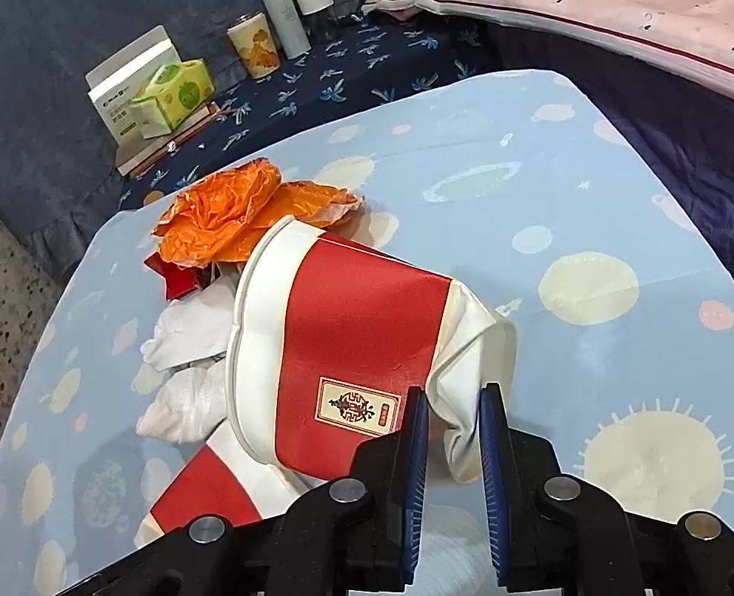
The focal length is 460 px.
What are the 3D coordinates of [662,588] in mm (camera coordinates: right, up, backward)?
(46, -50, -53)

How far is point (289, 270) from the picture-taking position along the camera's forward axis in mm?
146

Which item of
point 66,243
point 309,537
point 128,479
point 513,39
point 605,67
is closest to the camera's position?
point 309,537

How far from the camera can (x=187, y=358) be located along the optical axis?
26.9 cm

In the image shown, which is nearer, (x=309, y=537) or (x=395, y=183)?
(x=309, y=537)

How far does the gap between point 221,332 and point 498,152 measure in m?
0.242

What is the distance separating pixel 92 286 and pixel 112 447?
27.7 centimetres

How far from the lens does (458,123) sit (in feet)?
1.272

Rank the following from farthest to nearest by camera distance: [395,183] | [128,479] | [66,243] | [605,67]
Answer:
1. [66,243]
2. [605,67]
3. [395,183]
4. [128,479]

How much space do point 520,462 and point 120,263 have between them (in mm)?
528

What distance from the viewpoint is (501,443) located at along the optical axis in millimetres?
86

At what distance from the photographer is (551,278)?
0.238m

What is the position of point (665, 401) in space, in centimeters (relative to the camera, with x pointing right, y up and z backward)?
(12.9, -4.7, -16.7)

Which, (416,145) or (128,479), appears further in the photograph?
(416,145)

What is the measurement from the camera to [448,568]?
0.164 m

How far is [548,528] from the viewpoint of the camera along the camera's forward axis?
6.6 centimetres

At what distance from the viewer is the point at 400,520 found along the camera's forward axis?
7.2 cm

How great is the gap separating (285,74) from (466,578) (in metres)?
0.883

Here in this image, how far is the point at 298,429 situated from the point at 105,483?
0.232 metres

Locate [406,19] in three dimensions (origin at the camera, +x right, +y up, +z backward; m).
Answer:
(0.058, 0.567, -0.815)

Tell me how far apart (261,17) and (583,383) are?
0.951 metres

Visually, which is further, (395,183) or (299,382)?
(395,183)

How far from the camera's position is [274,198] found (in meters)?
0.260
